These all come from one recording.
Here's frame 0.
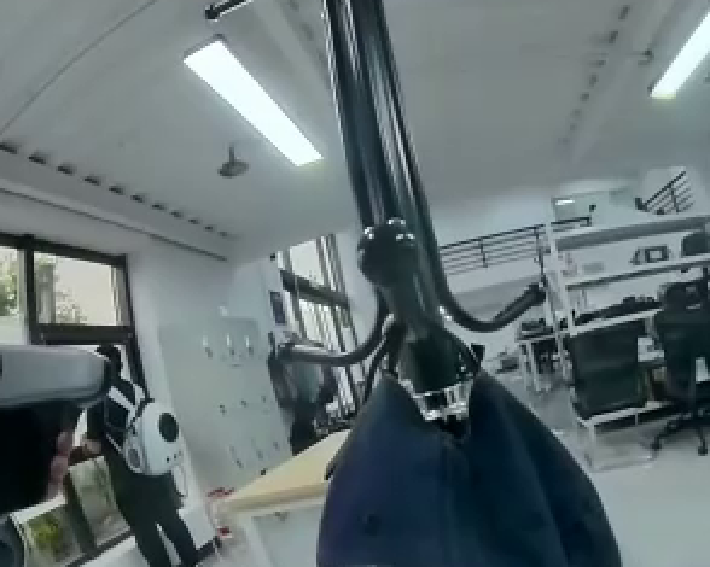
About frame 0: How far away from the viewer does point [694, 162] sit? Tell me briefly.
Close to 9.3ft.
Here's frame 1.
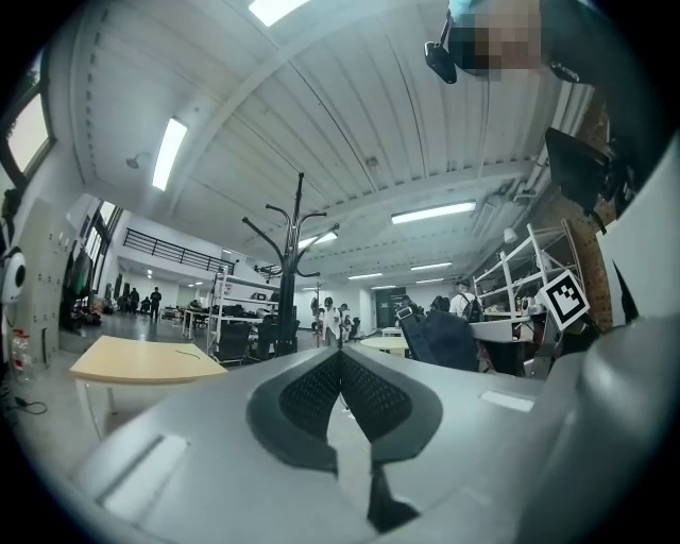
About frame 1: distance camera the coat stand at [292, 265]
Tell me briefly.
It's roughly 1.9ft from the lens.
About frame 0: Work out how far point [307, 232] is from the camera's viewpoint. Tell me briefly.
13.3ft or so.
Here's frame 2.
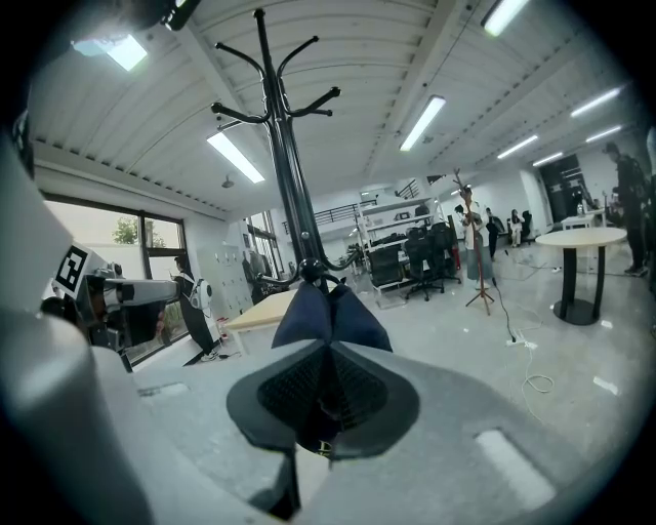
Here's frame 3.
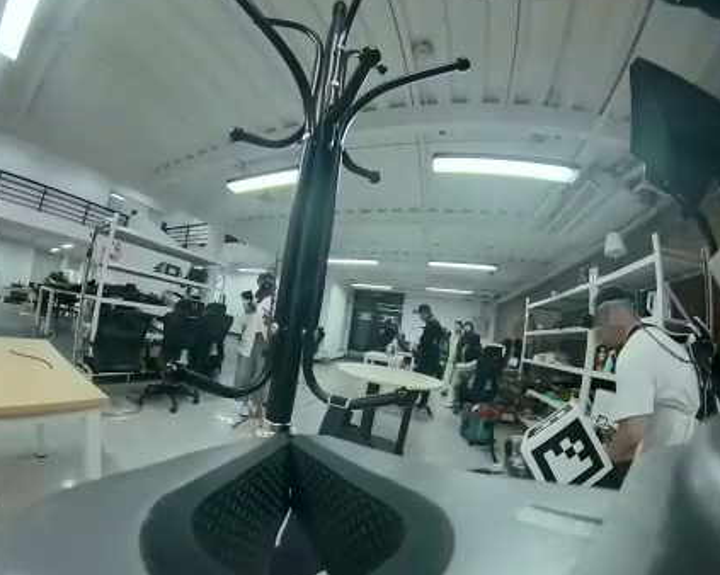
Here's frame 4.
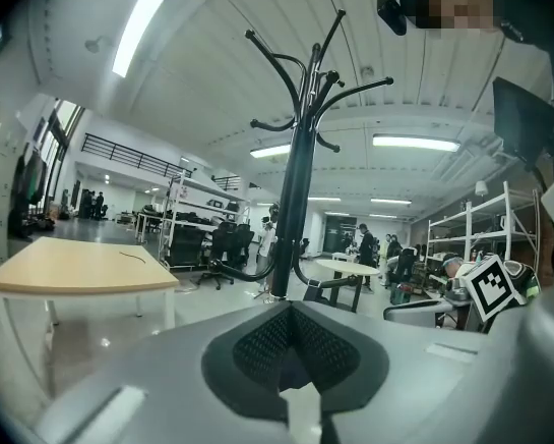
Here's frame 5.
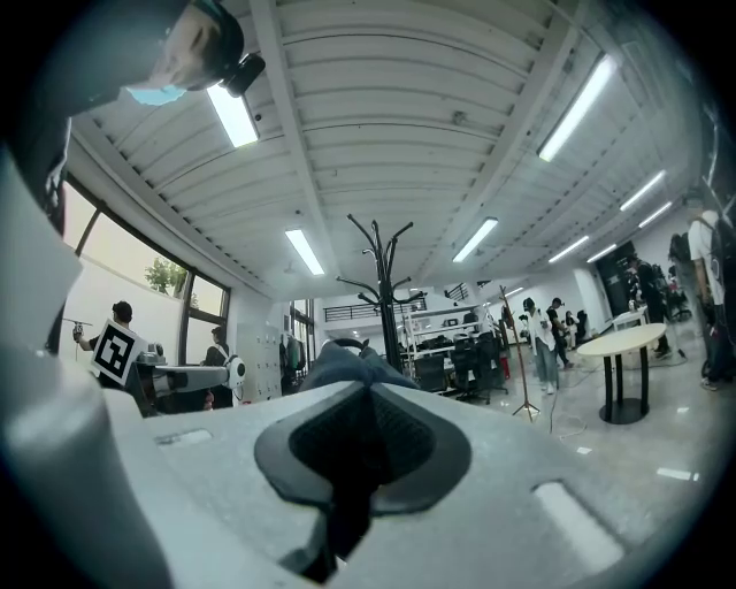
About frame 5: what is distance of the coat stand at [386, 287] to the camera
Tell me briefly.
The coat stand at [386, 287] sits about 2.1ft away.
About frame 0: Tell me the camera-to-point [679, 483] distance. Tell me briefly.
Its depth is about 4.0ft.
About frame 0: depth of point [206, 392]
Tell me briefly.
Its depth is about 9.4ft.
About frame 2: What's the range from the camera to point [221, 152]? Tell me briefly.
Looks like 4.2ft.
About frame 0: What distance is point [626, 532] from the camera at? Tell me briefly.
About 3.5ft.
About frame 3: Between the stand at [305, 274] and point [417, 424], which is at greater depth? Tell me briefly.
Point [417, 424] is farther.
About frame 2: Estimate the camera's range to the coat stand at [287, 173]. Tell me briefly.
Its depth is about 0.8ft.
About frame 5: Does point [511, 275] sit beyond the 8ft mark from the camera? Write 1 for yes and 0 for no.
1
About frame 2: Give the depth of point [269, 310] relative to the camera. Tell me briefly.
4.0ft from the camera.
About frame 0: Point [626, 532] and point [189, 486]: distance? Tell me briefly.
The distance is about 10.0ft.
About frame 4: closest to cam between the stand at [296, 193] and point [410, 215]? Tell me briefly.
Closer: the stand at [296, 193]
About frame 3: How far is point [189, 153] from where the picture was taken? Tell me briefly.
That's 8.0ft.
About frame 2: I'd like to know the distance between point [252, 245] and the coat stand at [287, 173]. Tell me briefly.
Roughly 14.6ft.
